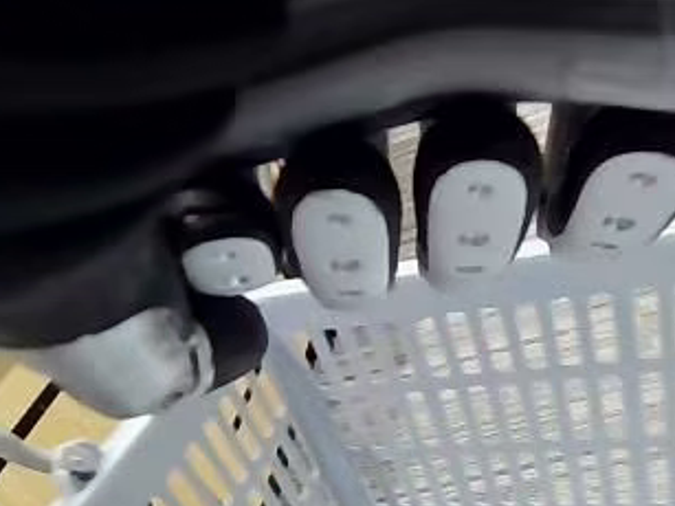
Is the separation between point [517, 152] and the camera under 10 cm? Yep
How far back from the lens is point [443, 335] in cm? 30.5 cm
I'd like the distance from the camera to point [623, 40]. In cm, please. 6.6 cm
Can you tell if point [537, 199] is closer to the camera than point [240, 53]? Nope
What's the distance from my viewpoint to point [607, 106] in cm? 7.8 cm
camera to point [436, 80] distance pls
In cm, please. 7.4 cm
